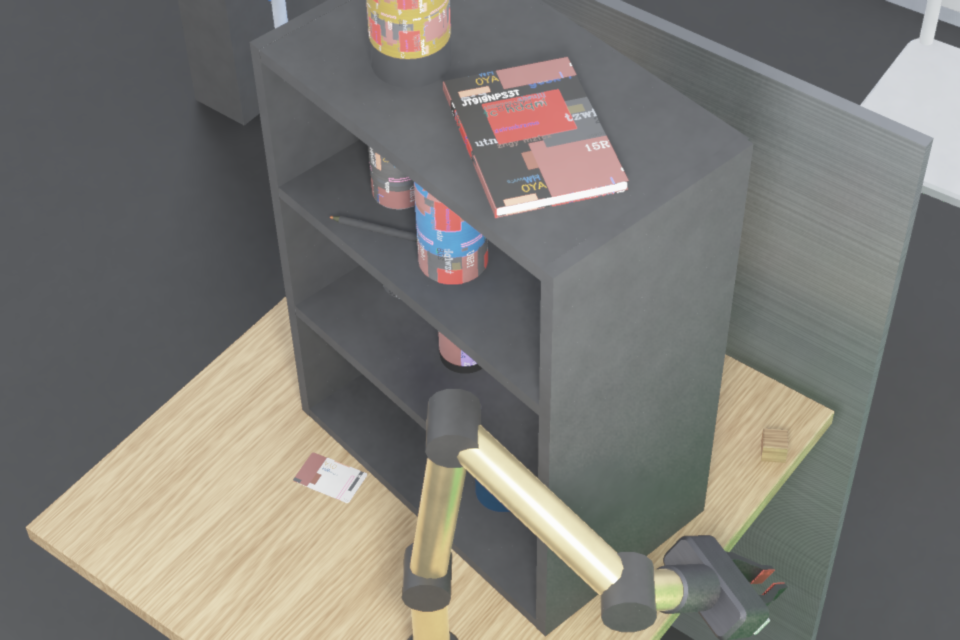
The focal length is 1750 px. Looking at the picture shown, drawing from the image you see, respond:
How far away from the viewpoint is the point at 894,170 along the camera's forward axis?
2.192 metres

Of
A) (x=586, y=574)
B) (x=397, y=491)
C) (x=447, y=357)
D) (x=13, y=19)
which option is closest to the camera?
(x=586, y=574)

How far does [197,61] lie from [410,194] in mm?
2221

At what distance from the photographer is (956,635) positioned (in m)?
3.207

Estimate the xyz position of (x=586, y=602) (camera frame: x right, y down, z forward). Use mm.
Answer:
(134, 355, 2198)

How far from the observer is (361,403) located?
7.889 ft

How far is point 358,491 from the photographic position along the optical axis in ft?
7.629

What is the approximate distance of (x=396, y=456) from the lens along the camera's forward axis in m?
2.342

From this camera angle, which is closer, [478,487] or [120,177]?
[478,487]

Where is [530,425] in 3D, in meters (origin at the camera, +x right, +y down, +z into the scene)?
(0.061, 0.127, 2.107)

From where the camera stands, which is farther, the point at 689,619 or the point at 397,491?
the point at 689,619

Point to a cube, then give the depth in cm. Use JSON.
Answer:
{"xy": [774, 445], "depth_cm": 232.5}

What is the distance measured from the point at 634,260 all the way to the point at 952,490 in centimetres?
185.7

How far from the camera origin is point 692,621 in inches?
124.96

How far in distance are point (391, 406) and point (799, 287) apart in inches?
23.27

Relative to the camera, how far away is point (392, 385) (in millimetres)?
2152

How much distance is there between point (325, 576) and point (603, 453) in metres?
0.454

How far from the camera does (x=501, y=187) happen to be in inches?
69.37
